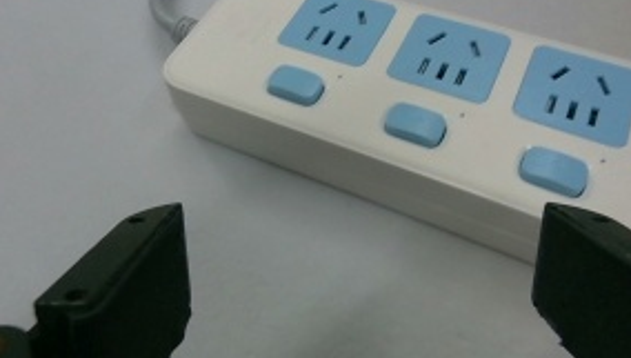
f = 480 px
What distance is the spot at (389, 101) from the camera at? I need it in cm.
15.5cm.
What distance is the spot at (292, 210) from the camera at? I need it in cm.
16.9cm.
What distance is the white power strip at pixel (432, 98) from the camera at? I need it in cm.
15.4cm.
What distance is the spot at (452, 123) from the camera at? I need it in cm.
14.9cm.
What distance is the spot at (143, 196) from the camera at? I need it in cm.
17.7cm.
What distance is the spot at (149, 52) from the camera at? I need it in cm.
21.8cm.
